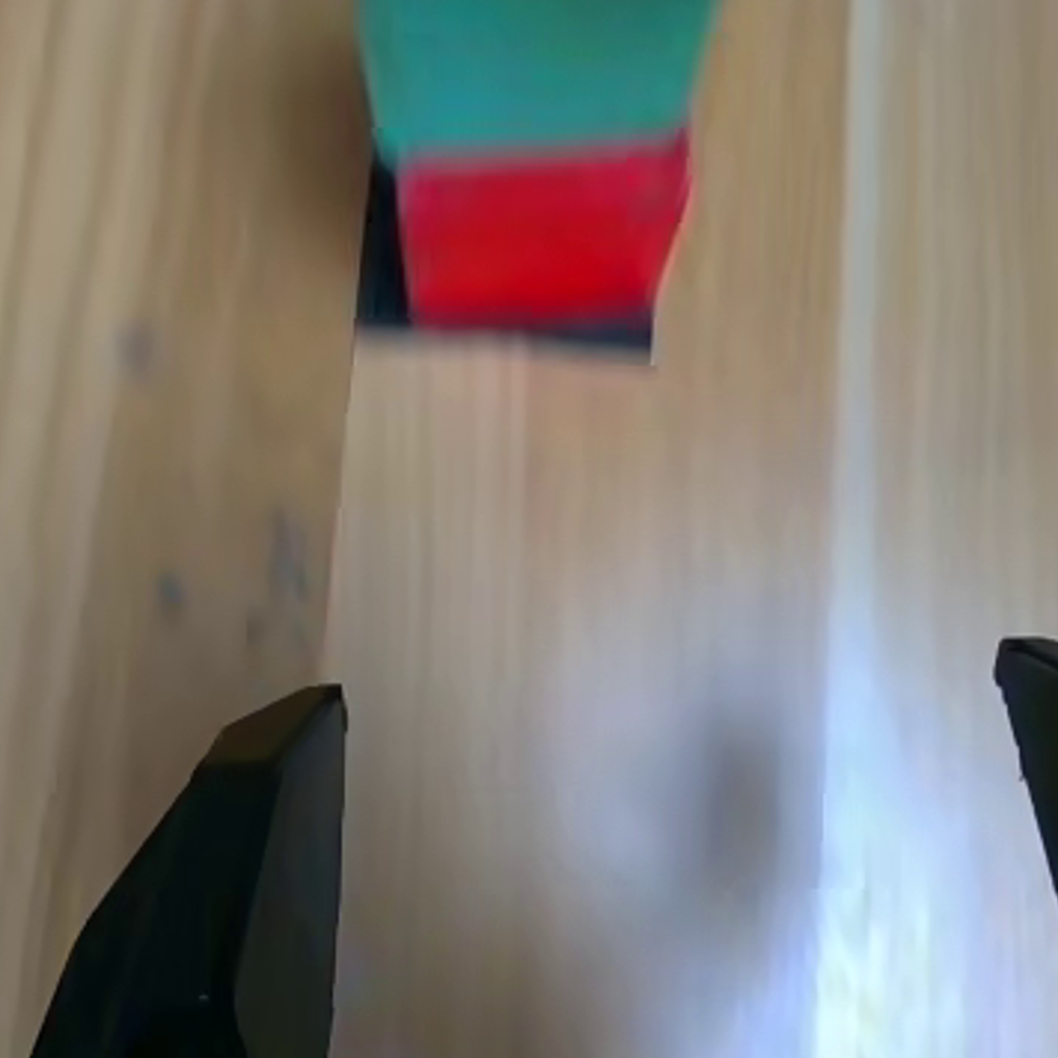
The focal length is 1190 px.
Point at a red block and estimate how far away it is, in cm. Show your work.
Pixel: (521, 242)
Edges: (406, 253), (678, 225)
Size in pixels = sqrt((678 - 406)**2 + (253 - 225)**2) = 273 px
Real size ~ 3.9 cm
Distance = focal length * real size / size in pixels = 1190 * 3.9 / 273 = 17.0 cm
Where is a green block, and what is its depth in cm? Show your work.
Pixel: (488, 57)
Edges: (364, 57), (697, 65)
Size in pixels = sqrt((697 - 364)**2 + (65 - 57)**2) = 333 px
Real size ~ 3.7 cm
Distance = focal length * real size / size in pixels = 1190 * 3.7 / 333 = 13.2 cm
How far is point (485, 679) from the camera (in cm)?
19.4
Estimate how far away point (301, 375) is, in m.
0.199
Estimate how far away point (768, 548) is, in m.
0.199
